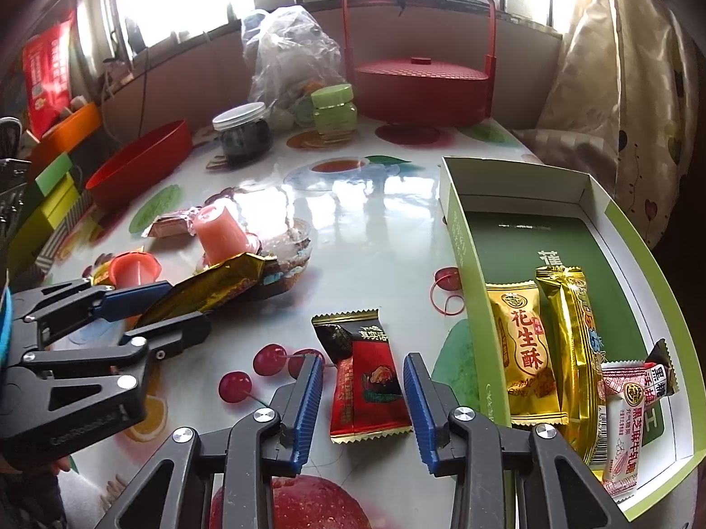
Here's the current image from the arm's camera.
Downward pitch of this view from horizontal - 48°
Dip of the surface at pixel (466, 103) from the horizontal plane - 89°
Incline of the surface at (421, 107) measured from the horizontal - 88°
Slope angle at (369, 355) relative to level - 10°
